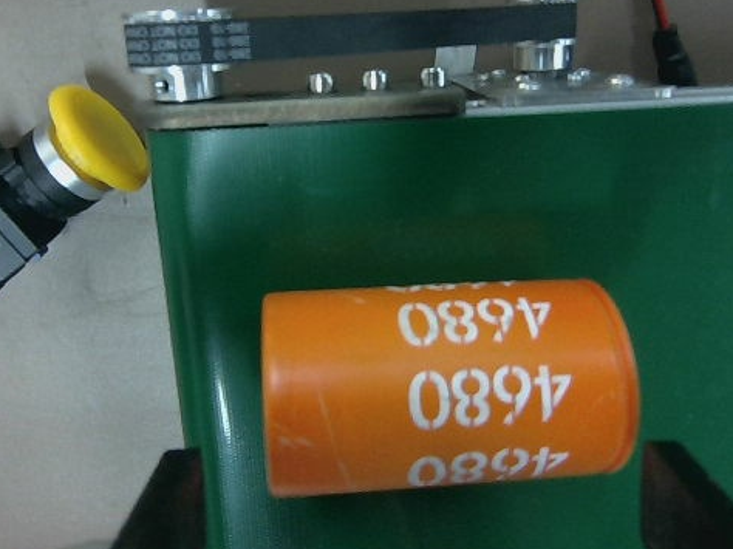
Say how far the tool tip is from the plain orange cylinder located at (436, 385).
21 mm from the fingertips.

